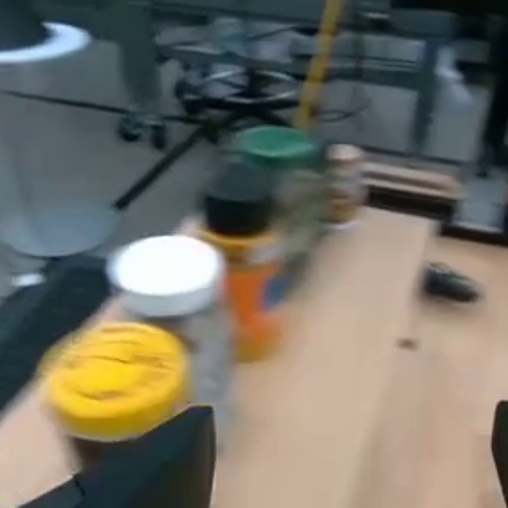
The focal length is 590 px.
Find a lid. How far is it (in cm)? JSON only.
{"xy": [164, 271], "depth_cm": 25.7}
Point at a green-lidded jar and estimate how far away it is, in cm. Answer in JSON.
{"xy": [276, 146], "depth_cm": 36.0}
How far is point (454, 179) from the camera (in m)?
0.911
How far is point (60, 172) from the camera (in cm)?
248.8
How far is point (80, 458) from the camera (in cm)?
20.6
